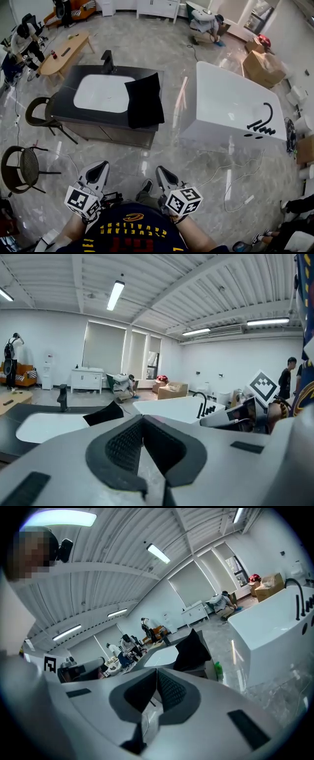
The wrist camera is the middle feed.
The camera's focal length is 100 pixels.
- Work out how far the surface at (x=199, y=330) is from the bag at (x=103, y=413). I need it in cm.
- 398.2 centimeters
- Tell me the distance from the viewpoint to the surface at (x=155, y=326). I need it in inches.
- 162.9 inches
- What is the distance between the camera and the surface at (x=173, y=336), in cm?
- 484.5 centimeters
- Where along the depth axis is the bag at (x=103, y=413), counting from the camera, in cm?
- 54.1 centimeters
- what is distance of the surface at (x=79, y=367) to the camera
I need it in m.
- 2.838 meters
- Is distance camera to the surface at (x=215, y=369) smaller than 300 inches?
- Yes
